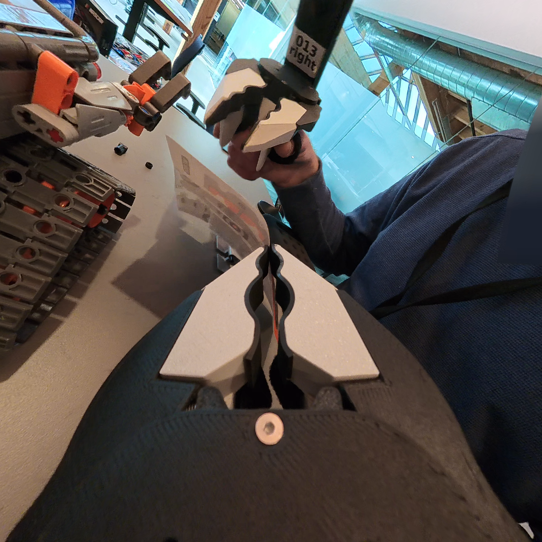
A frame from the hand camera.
[request] I'd like the distance from the camera to the surface at (182, 82). Measure in cm. Round it. Number only.
[reply] 16
[request] Estimate the camera's range to the surface at (187, 300). Measure in cm. Round it. Number only.
[reply] 9
[request] the depth at the surface at (13, 517), in cm? Round it. Number only.
[reply] 9
[request] Need depth of the surface at (485, 381) from the camera. Measure in cm. Round it. Number only.
[reply] 21
[request] How far does the surface at (391, 114) lie from the point of view of this shot, in cm? Round it. Number only.
[reply] 281
[request] Range to the surface at (383, 103), in cm? Round it. Number only.
[reply] 265
